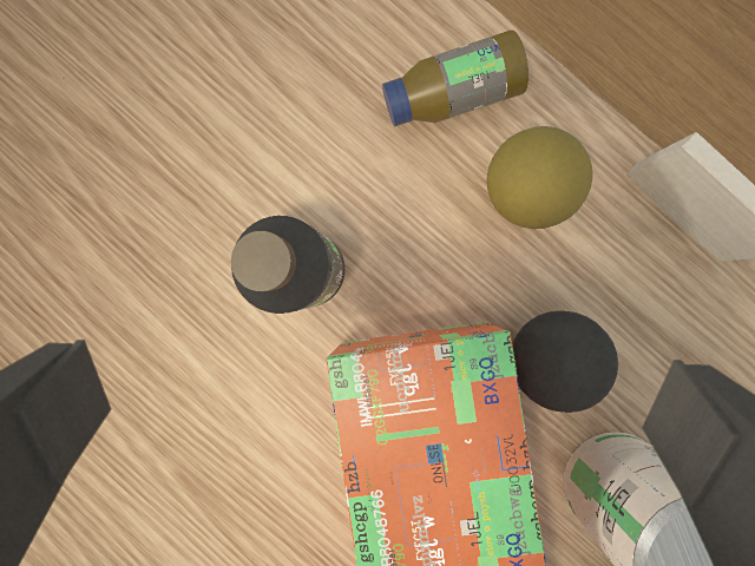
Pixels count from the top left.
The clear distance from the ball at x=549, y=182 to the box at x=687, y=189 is 0.040 m.
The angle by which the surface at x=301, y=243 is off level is 58 degrees.
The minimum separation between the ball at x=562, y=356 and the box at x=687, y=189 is 0.101 m.
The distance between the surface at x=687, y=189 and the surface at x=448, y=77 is 0.170 m.
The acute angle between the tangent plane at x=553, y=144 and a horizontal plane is 26 degrees.
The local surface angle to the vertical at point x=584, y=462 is 0 degrees.
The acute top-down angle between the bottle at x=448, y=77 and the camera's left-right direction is 18 degrees.
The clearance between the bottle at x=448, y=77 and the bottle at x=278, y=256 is 0.092 m.
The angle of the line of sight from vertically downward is 3 degrees.
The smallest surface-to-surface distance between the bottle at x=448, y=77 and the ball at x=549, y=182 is 0.029 m.
